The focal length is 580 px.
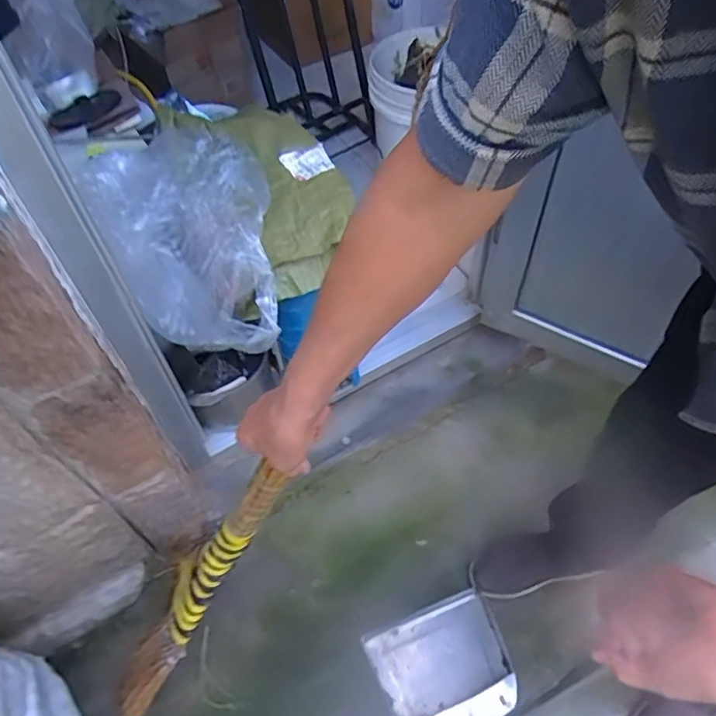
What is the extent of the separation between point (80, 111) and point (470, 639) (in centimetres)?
141.9

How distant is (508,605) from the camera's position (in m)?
1.127

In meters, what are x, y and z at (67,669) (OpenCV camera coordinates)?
(-0.558, 0.596, 1.110)

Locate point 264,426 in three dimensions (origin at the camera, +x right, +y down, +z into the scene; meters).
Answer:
(-0.090, 0.066, 0.562)

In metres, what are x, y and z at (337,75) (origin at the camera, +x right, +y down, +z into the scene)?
(-0.080, -1.079, 2.208)

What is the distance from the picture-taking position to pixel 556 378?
1.340 m

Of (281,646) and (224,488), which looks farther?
(224,488)

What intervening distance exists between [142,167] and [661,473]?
3.590 ft

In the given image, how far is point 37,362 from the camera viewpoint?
65.4cm

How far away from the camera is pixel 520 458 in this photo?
4.169 ft

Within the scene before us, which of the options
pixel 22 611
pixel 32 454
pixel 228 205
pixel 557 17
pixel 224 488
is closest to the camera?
pixel 557 17

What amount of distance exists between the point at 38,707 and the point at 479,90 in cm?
98.4

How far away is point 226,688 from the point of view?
103.7 centimetres

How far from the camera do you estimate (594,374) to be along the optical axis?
1.322 meters

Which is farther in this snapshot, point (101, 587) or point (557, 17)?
point (101, 587)

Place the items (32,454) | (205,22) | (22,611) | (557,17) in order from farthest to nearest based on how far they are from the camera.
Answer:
(205,22) > (22,611) > (32,454) > (557,17)

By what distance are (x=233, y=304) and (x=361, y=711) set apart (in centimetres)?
76.4

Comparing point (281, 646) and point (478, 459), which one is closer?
point (281, 646)

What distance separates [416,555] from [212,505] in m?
0.428

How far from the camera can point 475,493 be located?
4.079 feet

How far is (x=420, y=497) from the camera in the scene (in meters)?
1.251

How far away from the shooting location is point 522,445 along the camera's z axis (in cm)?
128.4

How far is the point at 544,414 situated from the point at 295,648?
0.713 meters
